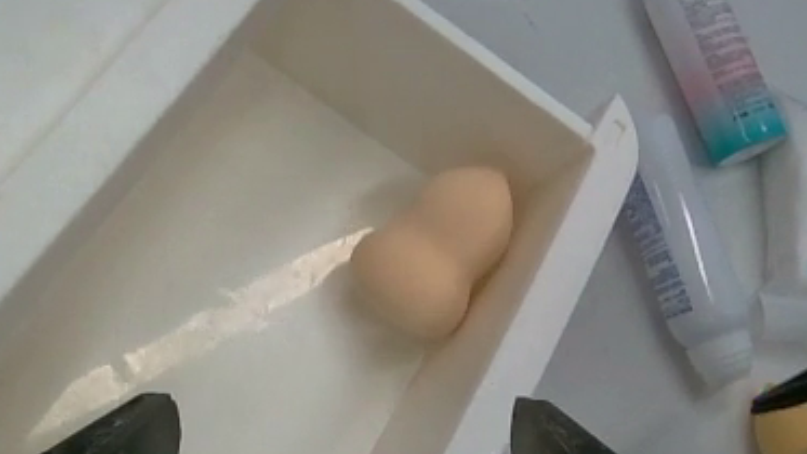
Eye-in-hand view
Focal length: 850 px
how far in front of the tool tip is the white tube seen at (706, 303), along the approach 21.9 centimeters
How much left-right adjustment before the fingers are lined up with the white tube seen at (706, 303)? Right by 18.6 centimeters
